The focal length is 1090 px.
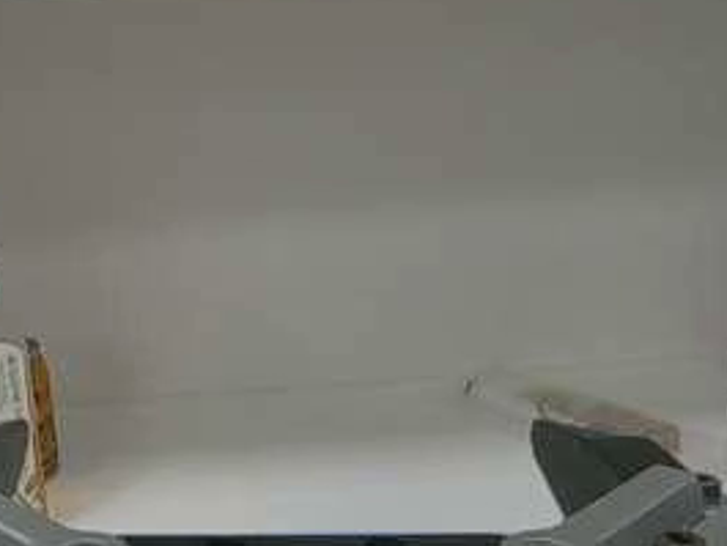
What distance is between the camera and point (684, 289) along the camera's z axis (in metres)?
0.880

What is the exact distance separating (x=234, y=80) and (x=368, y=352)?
9.36 inches

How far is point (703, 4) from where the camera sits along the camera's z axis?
81.9 cm

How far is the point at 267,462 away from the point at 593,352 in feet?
0.951

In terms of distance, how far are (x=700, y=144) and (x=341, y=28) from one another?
11.26 inches

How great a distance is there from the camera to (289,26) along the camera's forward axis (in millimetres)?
790

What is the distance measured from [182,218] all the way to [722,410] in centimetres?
39.6

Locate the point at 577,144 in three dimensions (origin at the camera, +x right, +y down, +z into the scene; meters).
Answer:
(0.159, -0.098, 0.838)

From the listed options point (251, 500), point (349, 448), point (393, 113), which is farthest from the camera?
point (393, 113)

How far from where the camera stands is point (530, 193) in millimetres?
845

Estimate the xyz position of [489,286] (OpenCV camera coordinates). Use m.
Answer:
(0.095, 0.010, 0.862)

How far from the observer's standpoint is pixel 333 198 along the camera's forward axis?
0.829m

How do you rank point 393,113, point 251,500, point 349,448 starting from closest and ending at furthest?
point 251,500 < point 349,448 < point 393,113

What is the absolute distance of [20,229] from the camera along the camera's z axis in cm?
80.9

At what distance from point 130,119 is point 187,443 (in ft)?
0.796

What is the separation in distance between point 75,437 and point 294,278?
20.4cm

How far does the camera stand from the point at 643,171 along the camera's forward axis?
0.849 meters

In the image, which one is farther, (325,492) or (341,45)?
(341,45)

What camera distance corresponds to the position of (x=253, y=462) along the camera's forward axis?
745 millimetres

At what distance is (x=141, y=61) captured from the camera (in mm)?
785

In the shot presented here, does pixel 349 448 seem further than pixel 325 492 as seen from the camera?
Yes

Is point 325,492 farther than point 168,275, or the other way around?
point 168,275

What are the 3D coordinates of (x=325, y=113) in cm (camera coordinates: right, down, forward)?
(-3.0, -12.0, 81.1)
